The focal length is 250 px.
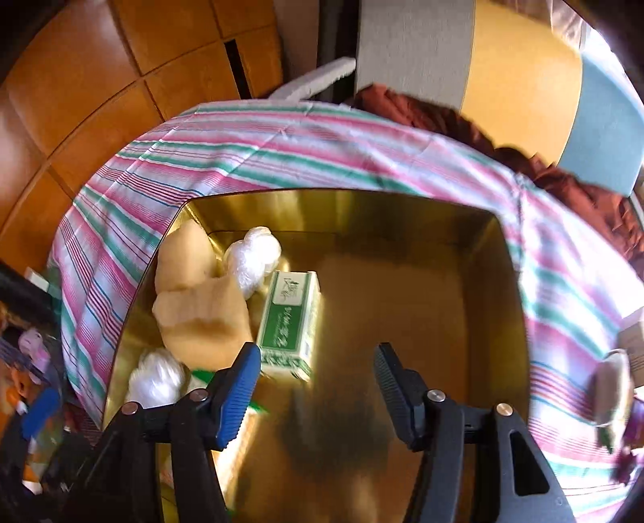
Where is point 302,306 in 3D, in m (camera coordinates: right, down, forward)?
(-0.010, 0.017, 0.161)

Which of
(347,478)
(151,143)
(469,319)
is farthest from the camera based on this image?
(151,143)

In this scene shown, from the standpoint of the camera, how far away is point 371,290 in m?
0.191

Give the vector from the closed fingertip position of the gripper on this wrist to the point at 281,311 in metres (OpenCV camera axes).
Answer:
(-0.024, -0.016, 0.031)

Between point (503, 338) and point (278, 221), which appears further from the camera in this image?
point (278, 221)

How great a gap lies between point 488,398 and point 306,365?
0.138 m

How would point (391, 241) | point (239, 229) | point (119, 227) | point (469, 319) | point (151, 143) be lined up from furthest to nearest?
point (151, 143) > point (119, 227) > point (239, 229) > point (391, 241) > point (469, 319)

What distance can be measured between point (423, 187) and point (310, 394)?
0.747 ft

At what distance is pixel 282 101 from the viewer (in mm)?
384

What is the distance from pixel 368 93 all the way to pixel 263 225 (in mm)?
327

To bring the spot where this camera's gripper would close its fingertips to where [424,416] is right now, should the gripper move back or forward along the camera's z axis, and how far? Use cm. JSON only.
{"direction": "back", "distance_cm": 6.6}

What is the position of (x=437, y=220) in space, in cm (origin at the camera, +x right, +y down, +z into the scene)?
(9.6, -4.8, 17.7)

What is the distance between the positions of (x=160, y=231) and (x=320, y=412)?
26.9 centimetres

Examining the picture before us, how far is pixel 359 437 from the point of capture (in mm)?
143

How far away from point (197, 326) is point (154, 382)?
2.65 inches

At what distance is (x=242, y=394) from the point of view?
82mm

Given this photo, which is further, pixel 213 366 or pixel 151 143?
pixel 151 143

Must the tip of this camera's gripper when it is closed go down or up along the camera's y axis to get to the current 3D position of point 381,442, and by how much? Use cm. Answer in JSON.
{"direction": "down", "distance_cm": 7.5}

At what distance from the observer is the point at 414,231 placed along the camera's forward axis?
195mm

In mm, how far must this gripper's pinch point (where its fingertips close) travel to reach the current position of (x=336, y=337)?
51

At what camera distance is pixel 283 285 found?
0.170m

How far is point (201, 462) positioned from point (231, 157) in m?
0.355

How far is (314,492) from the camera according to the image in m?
0.126

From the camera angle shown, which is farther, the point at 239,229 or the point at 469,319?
the point at 239,229

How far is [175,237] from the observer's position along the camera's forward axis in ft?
0.567

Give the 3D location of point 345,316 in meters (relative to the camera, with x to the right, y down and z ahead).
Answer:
(0.022, 0.027, 0.184)

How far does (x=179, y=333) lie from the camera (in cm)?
13.5
